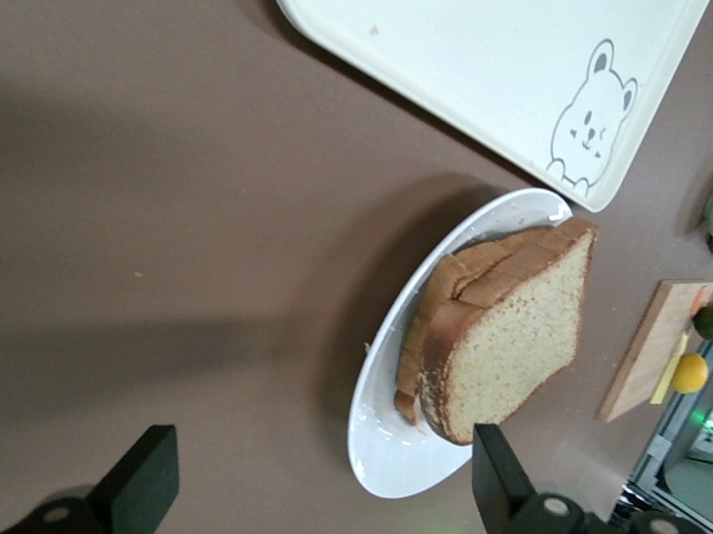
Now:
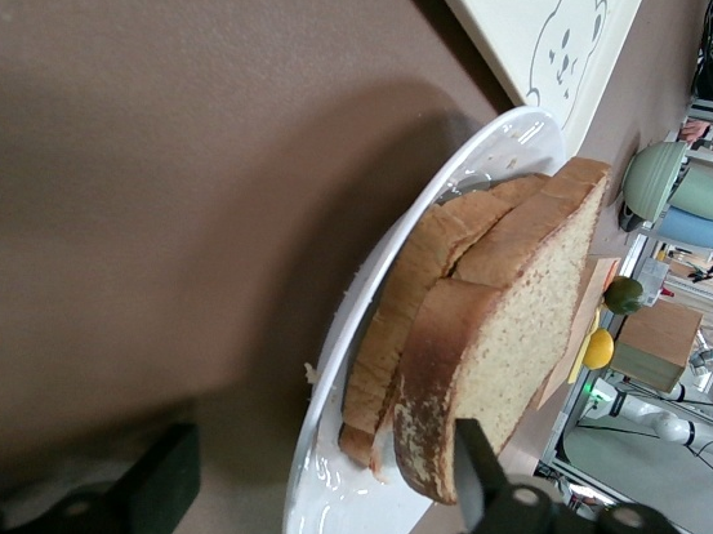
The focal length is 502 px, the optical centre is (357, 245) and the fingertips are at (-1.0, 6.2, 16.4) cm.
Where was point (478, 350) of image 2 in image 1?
[469, 344]
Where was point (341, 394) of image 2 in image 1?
[395, 369]
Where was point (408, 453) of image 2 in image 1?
[426, 404]
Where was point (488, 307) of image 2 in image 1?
[473, 318]
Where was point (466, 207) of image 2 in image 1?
[474, 254]
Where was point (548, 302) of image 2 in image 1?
[541, 319]
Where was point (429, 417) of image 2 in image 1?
[436, 381]
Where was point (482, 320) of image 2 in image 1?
[469, 326]
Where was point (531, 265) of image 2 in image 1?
[512, 294]
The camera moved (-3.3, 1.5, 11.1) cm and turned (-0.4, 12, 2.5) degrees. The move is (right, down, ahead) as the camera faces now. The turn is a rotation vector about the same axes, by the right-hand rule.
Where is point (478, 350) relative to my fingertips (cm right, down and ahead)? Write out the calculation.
Same point in image 1: (469, 344)
Lens distortion: small
Without the rotation = (469, 344) rotated by (0.4, -12, -2.5) degrees = (366, 335)
Shift in x = 366 - 478 = -112 px
Pixels from centre = 366 - 357 = 9 px
Depth = (focal length * move right - pixels from centre * move ahead) / shift = (502 * (-3.3) - 9 * 11.1) / (-112) = (-1656.6 - 99.9) / (-112) = -1756.5 / (-112) = 15.7 cm
Right of the camera = (x - centre x) * depth / focal length = (478 - 357) * 15.7 / 502 = 3.8 cm
Down from the camera = (y - centre y) * depth / focal length = (350 - 245) * 15.7 / 502 = 3.3 cm
Offset = (right, down, depth) - fingertips = (3.8, 3.3, 15.7) - (-1.0, 6.2, 16.4) = (4.8, -2.9, -0.7) cm
Would the fingertips close on that exact spot? no
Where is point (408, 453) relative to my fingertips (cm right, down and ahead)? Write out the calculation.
Same point in image 1: (426, 404)
Lens distortion: small
Without the rotation = (426, 404) rotated by (0.4, -12, -2.5) degrees = (327, 398)
Shift in x = 327 - 408 = -81 px
Pixels from centre = 327 - 357 = -30 px
Depth = (focal length * move right - pixels from centre * move ahead) / shift = (502 * (-3.3) - (-30) * 11.1) / (-81) = (-1656.6 - (-333)) / (-81) = -1323.6 / (-81) = 16.3 cm
Right of the camera = (x - centre x) * depth / focal length = (408 - 357) * 16.3 / 502 = 1.7 cm
Down from the camera = (y - centre y) * depth / focal length = (453 - 245) * 16.3 / 502 = 6.8 cm
Offset = (right, down, depth) - fingertips = (1.7, 6.8, 16.3) - (-1.0, 6.2, 16.4) = (2.7, 0.6, -0.1) cm
Would the fingertips close on that exact spot? maybe
